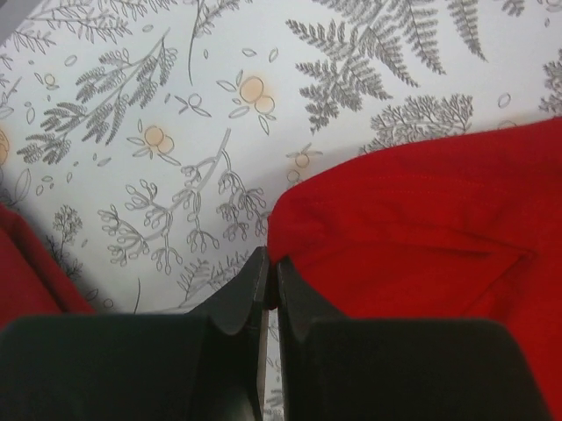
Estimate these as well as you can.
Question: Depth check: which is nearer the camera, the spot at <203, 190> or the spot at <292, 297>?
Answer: The spot at <292, 297>.

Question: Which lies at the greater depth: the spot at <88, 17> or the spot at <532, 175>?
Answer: The spot at <88, 17>.

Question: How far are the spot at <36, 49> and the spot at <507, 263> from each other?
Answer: Roughly 265 millimeters.

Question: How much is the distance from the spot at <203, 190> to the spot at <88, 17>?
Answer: Roughly 109 millimeters.

